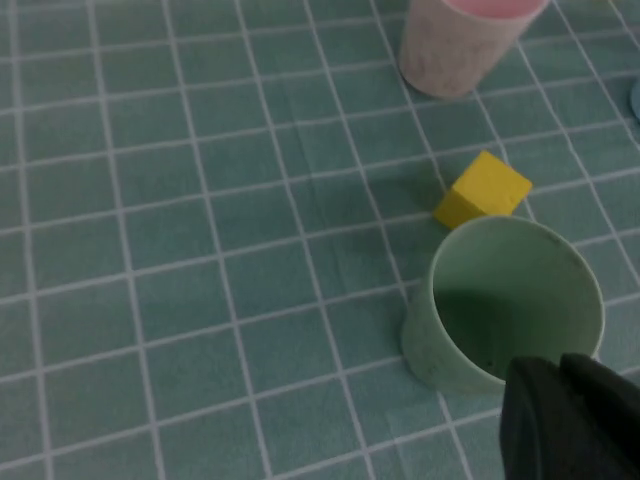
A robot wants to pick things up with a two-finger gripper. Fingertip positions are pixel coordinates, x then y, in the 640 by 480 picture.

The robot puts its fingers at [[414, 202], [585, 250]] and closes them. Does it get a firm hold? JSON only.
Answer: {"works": false, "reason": "slips"}

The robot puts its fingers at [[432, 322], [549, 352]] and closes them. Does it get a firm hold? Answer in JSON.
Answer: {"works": false, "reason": "too_narrow"}

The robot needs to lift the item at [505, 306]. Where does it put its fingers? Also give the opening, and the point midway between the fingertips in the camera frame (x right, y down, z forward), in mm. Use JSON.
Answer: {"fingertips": [[424, 248], [570, 387]], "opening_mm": 90, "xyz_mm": [81, 32, 286]}

